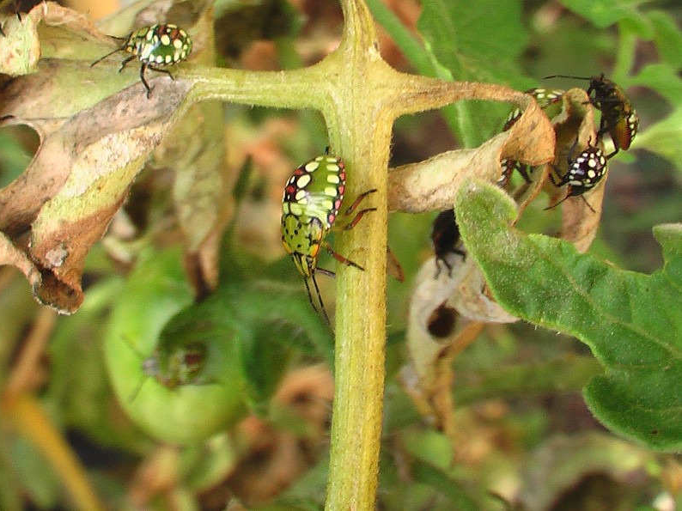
What distance separates the green leaf at [264, 329] from the camera? Answer in m. A rough figure will do. Answer: approximately 0.13 m
What distance separates the curled dry leaf at [443, 331] from the camera? Answer in m. A rough figure will do. Answer: approximately 0.12 m
What distance separates the small green bug at [316, 217] from the camera? Answer in m. A rough figure will do. Answer: approximately 0.11 m
What distance separates the unripe green tomato from the camera? Answer in m. A rough figure will do. Answer: approximately 0.14 m
